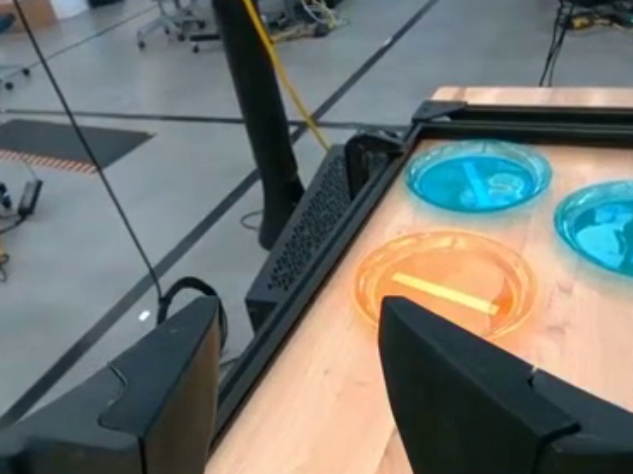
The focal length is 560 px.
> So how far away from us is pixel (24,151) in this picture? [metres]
around 3.35 m
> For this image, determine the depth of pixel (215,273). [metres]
around 2.04 m
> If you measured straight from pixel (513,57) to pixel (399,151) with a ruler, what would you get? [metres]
around 3.03 m
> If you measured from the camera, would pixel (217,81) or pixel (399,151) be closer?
pixel (399,151)
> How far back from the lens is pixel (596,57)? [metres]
around 3.24 m
